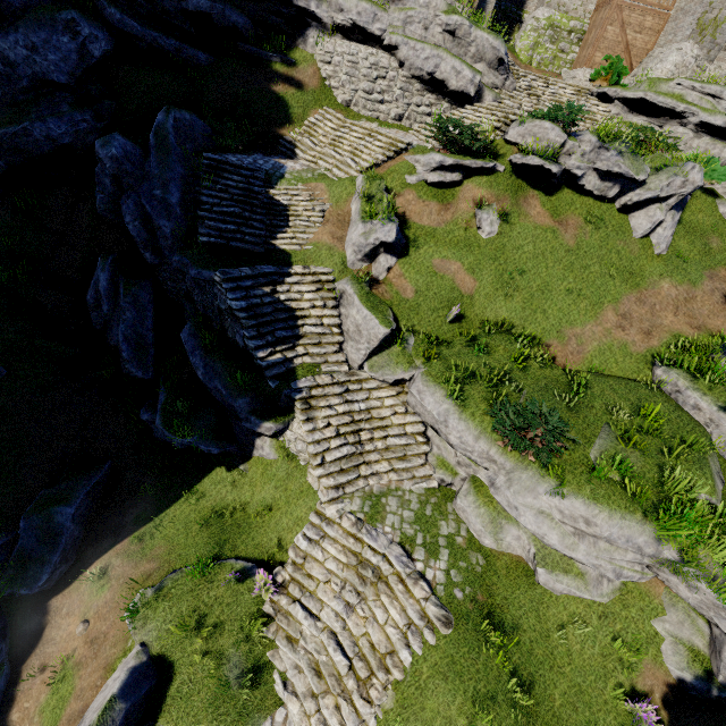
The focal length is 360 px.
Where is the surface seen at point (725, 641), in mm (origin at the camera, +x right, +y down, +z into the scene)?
(7371, 5664, 7383)

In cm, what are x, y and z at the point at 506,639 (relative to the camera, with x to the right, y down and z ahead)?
(322, 619, 814)

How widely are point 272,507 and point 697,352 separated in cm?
1520

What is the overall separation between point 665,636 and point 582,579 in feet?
6.10

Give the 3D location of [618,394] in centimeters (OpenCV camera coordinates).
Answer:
(815, 99, 1157)

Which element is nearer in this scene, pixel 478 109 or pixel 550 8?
pixel 478 109

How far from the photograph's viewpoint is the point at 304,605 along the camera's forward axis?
9.07 meters

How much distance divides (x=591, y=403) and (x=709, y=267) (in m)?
9.98

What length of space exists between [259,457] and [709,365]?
594 inches

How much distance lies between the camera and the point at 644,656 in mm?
7652

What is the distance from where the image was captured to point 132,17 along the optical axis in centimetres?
1352

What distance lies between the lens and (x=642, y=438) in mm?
9961

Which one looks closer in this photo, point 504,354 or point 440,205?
point 504,354

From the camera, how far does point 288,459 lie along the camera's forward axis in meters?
10.9

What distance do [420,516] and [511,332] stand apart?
24.0 feet

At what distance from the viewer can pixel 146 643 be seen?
8.34 meters

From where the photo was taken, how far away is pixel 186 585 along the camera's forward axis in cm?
911

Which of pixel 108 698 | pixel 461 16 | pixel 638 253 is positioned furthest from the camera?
pixel 461 16

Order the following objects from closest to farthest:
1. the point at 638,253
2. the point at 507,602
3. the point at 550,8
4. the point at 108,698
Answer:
the point at 108,698
the point at 507,602
the point at 638,253
the point at 550,8

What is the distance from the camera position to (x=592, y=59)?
20328 mm

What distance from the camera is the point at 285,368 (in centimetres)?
1138

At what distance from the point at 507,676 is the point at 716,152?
2375 centimetres

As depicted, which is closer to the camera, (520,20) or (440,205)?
(440,205)
